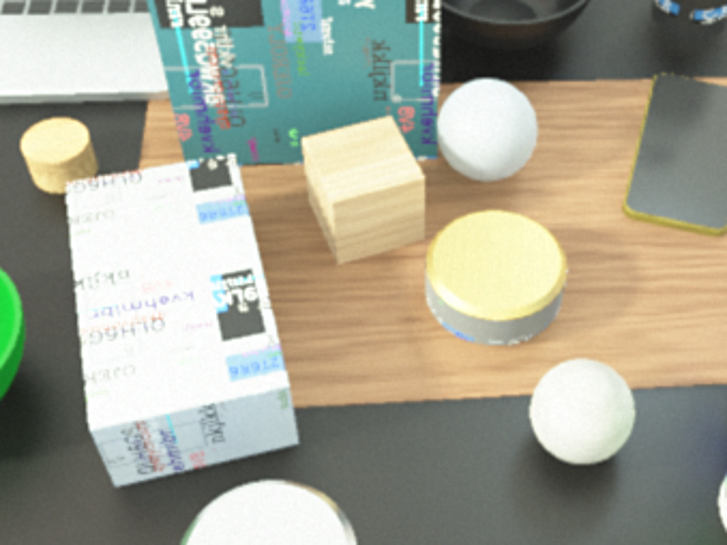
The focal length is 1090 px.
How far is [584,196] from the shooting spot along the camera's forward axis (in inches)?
28.68

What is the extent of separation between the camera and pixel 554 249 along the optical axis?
65.3 centimetres

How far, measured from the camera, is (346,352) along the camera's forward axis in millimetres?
655

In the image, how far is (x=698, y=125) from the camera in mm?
757

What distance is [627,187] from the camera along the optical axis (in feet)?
2.37

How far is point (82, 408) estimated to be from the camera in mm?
640

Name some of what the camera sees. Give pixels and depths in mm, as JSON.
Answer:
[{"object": "ball", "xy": [582, 410], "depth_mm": 562}, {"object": "phone", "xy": [687, 155], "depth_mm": 738}, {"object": "can", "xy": [496, 277], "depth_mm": 641}]

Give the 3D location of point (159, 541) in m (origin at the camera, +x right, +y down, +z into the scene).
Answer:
(-0.104, 0.140, 0.585)

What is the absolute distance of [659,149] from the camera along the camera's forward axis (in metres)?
0.74

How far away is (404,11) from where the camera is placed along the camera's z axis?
0.66 meters

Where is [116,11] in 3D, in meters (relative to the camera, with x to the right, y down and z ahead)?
(-0.181, -0.194, 0.846)

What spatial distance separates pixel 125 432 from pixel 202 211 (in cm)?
14.4
